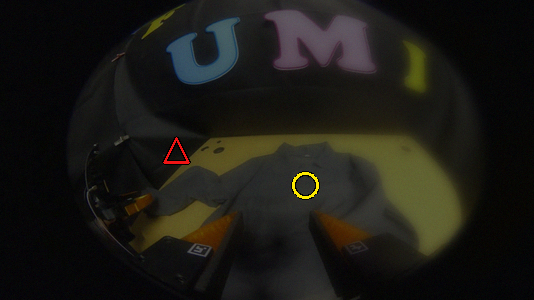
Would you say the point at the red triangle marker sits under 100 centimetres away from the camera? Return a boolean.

True

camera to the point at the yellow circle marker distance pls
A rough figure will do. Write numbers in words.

Thirty-six centimetres.

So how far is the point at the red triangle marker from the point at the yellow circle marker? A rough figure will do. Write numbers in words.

Seventy centimetres.

